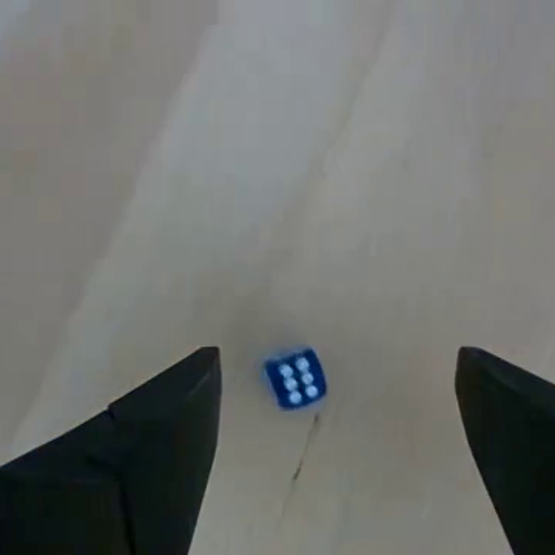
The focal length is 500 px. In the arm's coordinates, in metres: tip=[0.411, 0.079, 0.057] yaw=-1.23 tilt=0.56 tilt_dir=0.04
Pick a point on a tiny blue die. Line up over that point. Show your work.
Tiny blue die: pixel (298, 380)
Spot straight below the gripper: (300, 372)
Error right in the image: about -0.001 m
Error up in the image: about -0.003 m
Image right, in the arm's axes = (cos(yaw), sin(yaw)) = (cos(-1.23), sin(-1.23)) = (0.334, -0.942)
Image up, in the arm's axes = (-sin(yaw), cos(yaw)) = (0.942, 0.334)
Move = error right * image right + error up * image up = -0.001 * (0.334, -0.942) + (-0.003) * (0.942, 0.334) = (-0.003, 0.000) m
New position = tip + move = (0.411, 0.079) + (-0.003, 0.000) = (0.408, 0.079) m
Distance to move = sqrt((-0.003)^2 + 0.000^2) = 0.003 m
Lined up before the move (within 0.02 m)? 0.003 < 0.02, so yes
